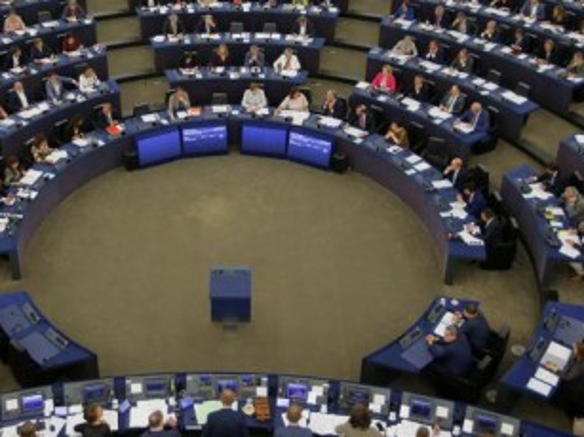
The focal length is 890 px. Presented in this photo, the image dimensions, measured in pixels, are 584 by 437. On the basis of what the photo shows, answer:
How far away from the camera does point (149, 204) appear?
18.6 meters

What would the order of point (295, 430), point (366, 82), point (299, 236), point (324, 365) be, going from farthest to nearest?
point (366, 82)
point (299, 236)
point (324, 365)
point (295, 430)

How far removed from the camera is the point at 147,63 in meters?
23.1

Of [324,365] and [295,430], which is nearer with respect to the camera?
[295,430]

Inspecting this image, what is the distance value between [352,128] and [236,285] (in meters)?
6.03

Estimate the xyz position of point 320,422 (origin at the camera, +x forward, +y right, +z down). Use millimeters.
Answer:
(12305, 385, 2805)

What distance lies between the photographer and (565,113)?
20.8 metres

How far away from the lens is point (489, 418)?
480 inches

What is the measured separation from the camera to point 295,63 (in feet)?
70.7

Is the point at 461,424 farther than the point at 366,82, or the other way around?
the point at 366,82

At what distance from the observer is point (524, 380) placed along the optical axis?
1320 cm

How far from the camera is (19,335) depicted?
13.7 metres

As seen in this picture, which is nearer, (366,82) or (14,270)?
(14,270)

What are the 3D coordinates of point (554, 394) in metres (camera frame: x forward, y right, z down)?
(13.13, 3.78, 2.54)

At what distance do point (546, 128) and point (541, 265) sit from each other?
544cm

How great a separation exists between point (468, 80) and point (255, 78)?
497 centimetres

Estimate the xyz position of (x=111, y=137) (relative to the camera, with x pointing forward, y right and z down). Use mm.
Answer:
(19259, -3965, -1773)

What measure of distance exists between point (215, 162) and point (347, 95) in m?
4.21

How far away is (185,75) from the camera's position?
21190 millimetres

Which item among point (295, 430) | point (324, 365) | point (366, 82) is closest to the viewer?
point (295, 430)

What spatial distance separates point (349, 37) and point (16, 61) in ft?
29.3

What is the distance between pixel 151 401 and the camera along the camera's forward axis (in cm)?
1244

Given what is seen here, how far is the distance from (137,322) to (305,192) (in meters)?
5.32
